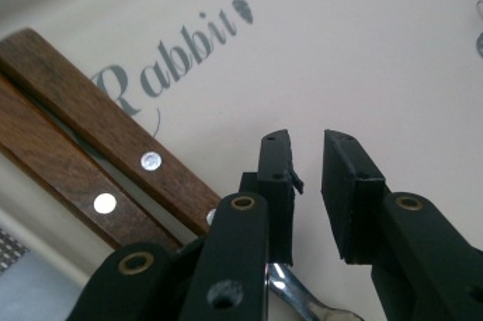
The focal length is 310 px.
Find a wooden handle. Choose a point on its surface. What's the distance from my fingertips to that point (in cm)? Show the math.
Where the fingertips would meet: pixel (302, 158), depth ~ 11.2 cm
Wooden handle: pixel (24, 56), depth ~ 9.5 cm
Forward = object depth - fingertip depth = 9.5 - 11.2 = -1.7 cm
Right of the fingertips ~ -8.8 cm
Down from the fingertips ~ -3.2 cm
Distance = sqrt(forward**2 + right**2 + down**2) = sqrt((-1.7)**2 + (-8.8)**2 + (-3.2)**2) = 9.5 cm
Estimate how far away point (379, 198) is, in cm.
7.6
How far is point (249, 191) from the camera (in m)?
0.082
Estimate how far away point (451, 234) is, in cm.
6.2
